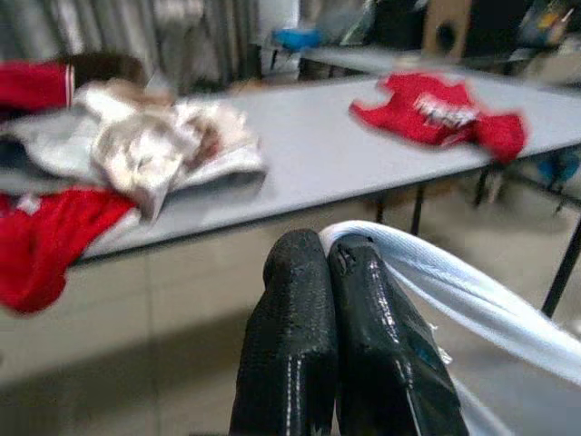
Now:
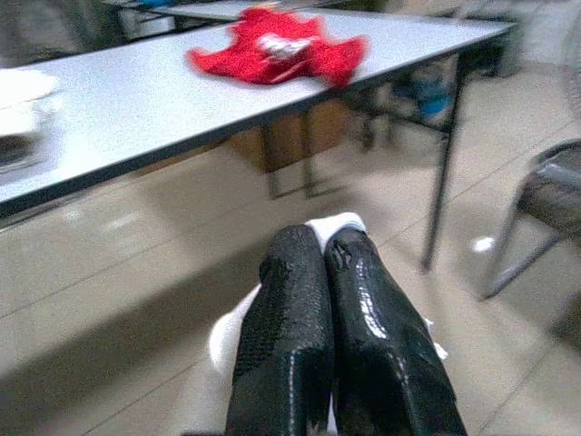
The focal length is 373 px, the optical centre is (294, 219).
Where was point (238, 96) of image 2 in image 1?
[412, 155]
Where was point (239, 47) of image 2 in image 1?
[397, 106]
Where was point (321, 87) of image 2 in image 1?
[486, 157]
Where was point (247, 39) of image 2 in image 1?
[404, 99]
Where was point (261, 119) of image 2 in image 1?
[435, 180]
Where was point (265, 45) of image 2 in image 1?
[426, 109]
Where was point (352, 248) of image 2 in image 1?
on the gripper
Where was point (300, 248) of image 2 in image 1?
on the gripper
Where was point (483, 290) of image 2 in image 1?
out of view
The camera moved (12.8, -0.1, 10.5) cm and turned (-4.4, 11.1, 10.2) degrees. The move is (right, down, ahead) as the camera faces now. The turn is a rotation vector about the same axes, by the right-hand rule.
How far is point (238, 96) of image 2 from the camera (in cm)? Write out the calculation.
Match in image 1: (412, 155)
Lens distortion: small
Corrected for the turn = (412, 155) rotated by (4.4, -11.1, -10.2) degrees = (323, 115)
Disparity in x = 323 − 238 = 85 px
Pixels from centre = 323 − 294 = 29 px
Depth = (focal length × move right − pixels from centre × move ahead) / disparity = (373 × 12.8 − 29 × 10.5) / 85 = (4774.4 − 304.5) / 85 = 4469.9 / 85 = 52.6 cm
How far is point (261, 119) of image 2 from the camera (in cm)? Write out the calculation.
Match in image 1: (435, 180)
Lens distortion: small
Corrected for the turn = (435, 180) rotated by (4.4, -11.1, -10.2) degrees = (348, 136)
Disparity in x = 348 − 261 = 87 px
Pixels from centre = 348 − 294 = 54 px
Depth = (focal length × move right − pixels from centre × move ahead) / disparity = (373 × 12.8 − 54 × 10.5) / 87 = (4774.4 − 567) / 87 = 4207.4 / 87 = 48.4 cm
